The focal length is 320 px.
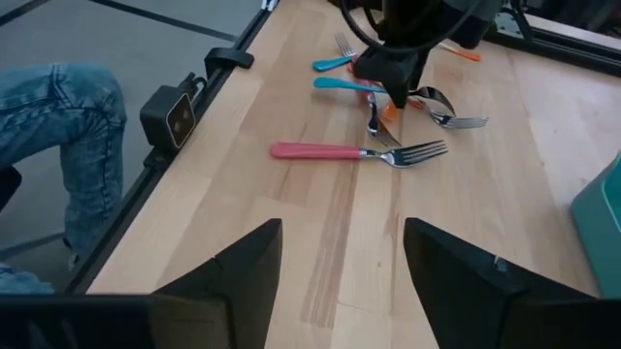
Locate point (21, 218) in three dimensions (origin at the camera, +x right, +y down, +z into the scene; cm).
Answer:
(-94.1, 14.1, 100.2)

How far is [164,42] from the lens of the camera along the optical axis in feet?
6.018

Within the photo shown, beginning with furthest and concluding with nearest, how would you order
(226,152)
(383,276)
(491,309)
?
(226,152) > (383,276) > (491,309)

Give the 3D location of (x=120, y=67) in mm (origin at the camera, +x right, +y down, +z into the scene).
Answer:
(-1023, -571, 1650)

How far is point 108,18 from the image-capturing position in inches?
74.42

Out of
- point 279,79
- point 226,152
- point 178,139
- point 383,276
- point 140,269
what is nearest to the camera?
point 140,269

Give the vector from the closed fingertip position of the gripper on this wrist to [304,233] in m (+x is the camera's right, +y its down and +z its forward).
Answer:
(-0.019, 0.035, 0.179)

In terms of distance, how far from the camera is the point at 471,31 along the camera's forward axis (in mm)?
309

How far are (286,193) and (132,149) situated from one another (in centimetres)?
122.9

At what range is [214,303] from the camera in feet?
0.175

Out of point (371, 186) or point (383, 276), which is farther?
point (371, 186)

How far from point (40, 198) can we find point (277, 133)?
1.131 metres

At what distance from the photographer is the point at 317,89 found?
1.360ft

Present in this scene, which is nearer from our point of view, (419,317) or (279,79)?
(419,317)

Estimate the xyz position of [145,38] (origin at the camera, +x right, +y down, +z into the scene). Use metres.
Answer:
(-0.991, -0.804, 1.831)

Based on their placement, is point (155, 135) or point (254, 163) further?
point (254, 163)

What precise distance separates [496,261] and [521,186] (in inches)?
14.16

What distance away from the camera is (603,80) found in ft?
1.830

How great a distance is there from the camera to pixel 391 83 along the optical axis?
310 mm

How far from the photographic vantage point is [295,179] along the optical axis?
322 mm

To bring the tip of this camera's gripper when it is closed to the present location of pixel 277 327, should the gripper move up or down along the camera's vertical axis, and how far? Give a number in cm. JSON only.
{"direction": "down", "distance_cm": 9.7}

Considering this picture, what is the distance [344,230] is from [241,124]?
0.167 meters

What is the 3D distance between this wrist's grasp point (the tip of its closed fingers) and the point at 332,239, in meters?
0.184

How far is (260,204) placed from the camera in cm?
29.9

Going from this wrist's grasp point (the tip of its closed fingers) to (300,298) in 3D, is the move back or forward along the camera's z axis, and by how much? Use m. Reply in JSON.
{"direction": "forward", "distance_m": 0.144}

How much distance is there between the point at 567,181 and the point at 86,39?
2.225 metres

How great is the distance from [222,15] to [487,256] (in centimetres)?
240.3
